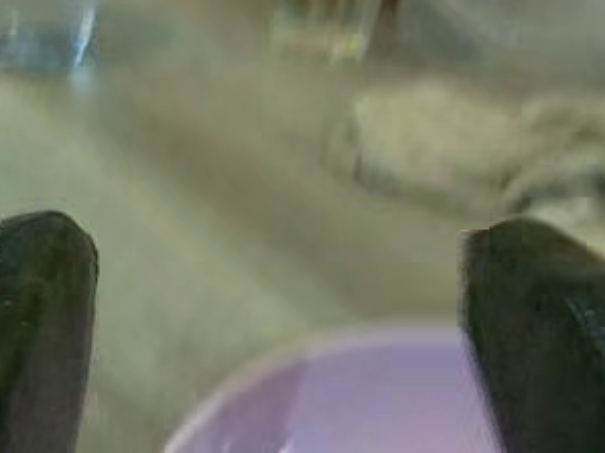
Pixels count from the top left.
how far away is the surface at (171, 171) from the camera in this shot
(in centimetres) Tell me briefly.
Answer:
The surface at (171, 171) sits 34.6 cm from the camera.
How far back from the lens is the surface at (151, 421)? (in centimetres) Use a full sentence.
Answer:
The picture puts the surface at (151, 421) at a depth of 23.3 cm.
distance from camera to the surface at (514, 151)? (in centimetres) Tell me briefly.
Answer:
The depth of the surface at (514, 151) is 35.7 cm.
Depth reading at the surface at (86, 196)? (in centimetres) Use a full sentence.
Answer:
Measured from the camera, the surface at (86, 196) is 32.1 cm away.
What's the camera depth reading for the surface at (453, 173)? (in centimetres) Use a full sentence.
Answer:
From the viewpoint of this photo, the surface at (453, 173) is 35.4 cm away.
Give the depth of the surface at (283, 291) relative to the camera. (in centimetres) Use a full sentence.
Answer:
From the look of it, the surface at (283, 291) is 29.1 cm from the camera.
